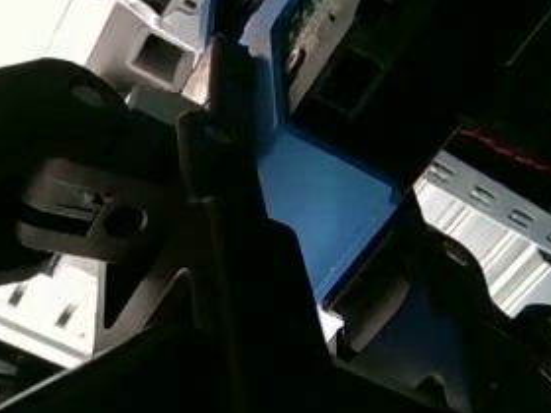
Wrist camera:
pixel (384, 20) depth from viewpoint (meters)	0.123
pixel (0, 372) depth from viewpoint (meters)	1.423
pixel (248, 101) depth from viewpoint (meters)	0.139
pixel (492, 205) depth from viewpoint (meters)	0.338
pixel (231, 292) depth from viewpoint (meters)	0.084
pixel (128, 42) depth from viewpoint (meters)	0.463
